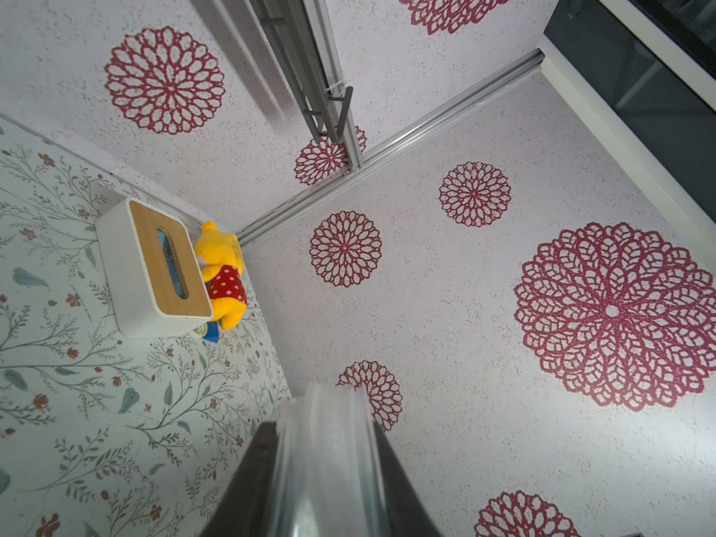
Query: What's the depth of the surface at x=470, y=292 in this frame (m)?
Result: 0.79
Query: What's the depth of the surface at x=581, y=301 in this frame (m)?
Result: 0.75
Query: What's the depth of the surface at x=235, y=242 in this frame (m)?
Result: 0.62
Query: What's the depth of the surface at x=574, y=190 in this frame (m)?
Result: 0.78
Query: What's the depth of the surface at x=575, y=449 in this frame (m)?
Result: 0.71
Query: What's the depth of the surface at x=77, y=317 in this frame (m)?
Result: 0.30
